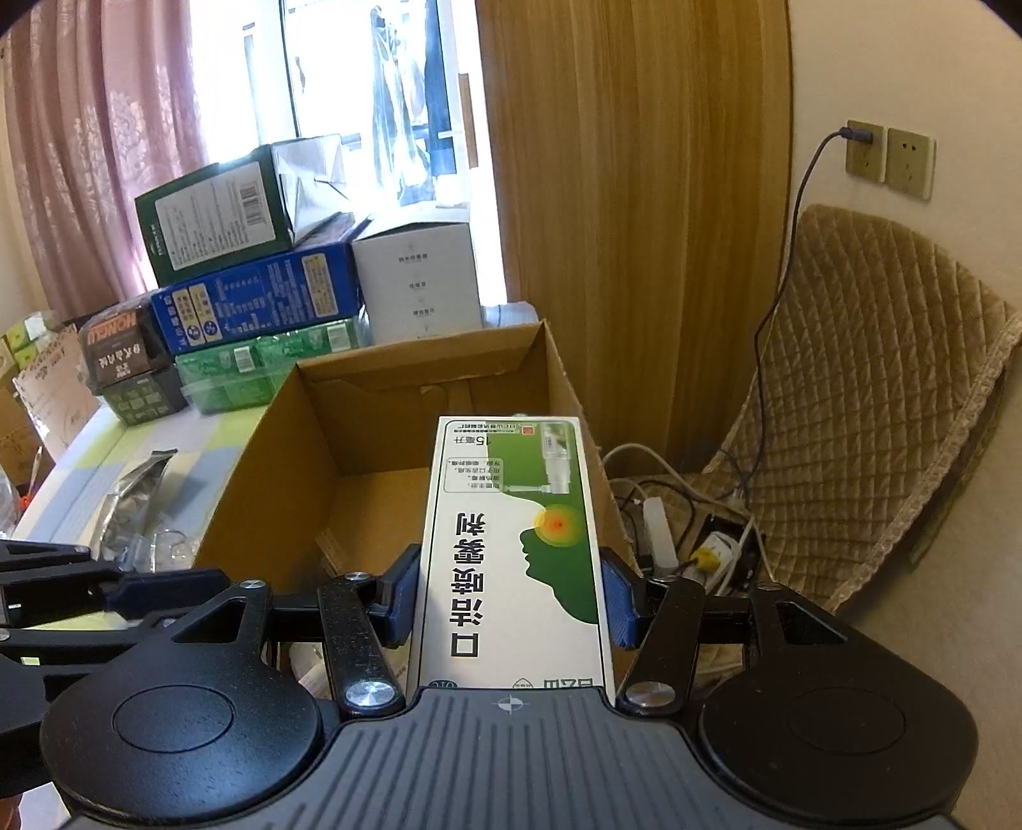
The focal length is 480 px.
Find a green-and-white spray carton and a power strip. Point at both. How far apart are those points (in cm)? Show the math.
Green-and-white spray carton: pixel (511, 550), depth ≈ 12.7 cm
Power strip: pixel (659, 534), depth ≈ 66.2 cm
Offset across the image ≈ 24.3 cm
Depth offset = 66.2 - 12.7 = 53.5 cm
Distance = sqrt(offset across the image^2 + depth offset^2) = sqrt(24.3^2 + 53.5^2) = 58.8 cm
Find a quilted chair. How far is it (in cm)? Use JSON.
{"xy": [863, 396], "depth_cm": 49.2}
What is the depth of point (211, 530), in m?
0.223
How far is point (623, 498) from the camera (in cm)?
77.5
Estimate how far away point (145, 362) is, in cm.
50.9
